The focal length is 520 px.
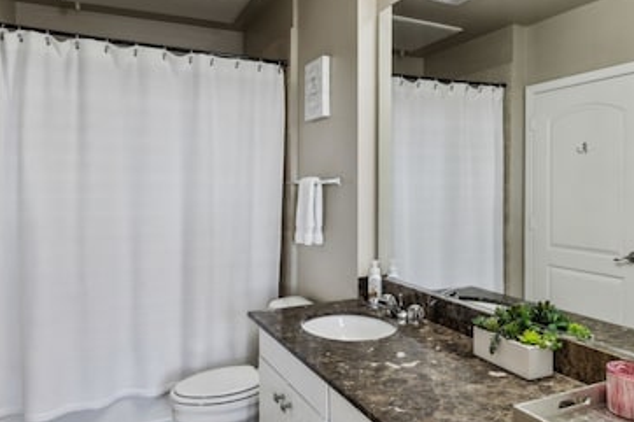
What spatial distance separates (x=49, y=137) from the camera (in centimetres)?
262

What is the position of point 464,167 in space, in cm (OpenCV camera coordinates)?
(58, -17, 199)

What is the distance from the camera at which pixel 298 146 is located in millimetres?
3069

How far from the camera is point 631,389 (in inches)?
43.4

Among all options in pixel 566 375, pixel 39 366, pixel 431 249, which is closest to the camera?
pixel 566 375

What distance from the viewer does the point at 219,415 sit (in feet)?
7.79

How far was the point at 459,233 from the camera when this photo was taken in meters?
2.01

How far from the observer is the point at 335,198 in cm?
259

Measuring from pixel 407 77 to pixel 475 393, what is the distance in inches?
53.3

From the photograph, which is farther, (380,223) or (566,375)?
(380,223)

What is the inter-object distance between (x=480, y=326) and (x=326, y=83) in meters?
1.50

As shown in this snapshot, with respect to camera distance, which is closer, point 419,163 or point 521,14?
point 521,14

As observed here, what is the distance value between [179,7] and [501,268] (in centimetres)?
272

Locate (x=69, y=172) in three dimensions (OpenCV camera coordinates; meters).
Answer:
(-1.19, -0.19, 2.65)

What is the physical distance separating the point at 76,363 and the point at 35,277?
47 centimetres

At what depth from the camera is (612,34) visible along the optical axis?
1275 mm

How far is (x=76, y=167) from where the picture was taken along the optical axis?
8.75 feet

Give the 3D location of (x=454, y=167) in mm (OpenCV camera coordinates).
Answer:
(559, -178, 2068)

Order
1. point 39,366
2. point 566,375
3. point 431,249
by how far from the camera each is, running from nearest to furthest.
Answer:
point 566,375 → point 431,249 → point 39,366

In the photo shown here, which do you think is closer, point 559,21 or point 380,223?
point 559,21

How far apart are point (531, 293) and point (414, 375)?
468 mm

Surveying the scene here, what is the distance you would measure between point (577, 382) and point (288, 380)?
922 millimetres

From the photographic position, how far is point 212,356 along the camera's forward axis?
2.96m
